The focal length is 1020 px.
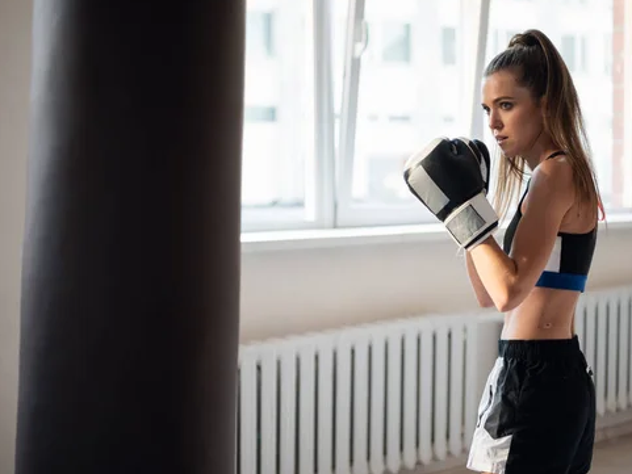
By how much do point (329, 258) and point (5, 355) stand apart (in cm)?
119

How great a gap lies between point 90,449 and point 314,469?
6.32 ft

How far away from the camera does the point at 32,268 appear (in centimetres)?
152

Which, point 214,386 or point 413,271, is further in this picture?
point 413,271

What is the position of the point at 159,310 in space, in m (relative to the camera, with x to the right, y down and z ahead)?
(-0.22, 0.10, 1.45)

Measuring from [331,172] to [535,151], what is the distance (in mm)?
1612

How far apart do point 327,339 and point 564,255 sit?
52.6 inches

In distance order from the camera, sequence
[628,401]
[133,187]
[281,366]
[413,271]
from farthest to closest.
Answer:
1. [628,401]
2. [413,271]
3. [281,366]
4. [133,187]

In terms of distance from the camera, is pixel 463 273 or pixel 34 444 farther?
pixel 463 273

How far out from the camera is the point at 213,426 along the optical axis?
5.03ft

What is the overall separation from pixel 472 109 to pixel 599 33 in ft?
3.64

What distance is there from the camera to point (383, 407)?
134 inches

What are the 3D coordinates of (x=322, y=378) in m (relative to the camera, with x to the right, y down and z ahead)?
(0.02, 0.45, 3.25)

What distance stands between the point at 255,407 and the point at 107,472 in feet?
5.35

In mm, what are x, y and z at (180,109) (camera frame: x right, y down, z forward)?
(-192, -181, 1450)

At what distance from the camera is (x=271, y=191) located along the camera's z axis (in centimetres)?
364

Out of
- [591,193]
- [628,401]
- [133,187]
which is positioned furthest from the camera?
[628,401]

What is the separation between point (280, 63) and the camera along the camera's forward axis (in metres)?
3.60

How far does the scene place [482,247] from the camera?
6.53ft

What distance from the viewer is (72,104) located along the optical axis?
1454 mm

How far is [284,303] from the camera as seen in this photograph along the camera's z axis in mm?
3368

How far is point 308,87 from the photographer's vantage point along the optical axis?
365 centimetres

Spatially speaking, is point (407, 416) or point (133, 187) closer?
point (133, 187)
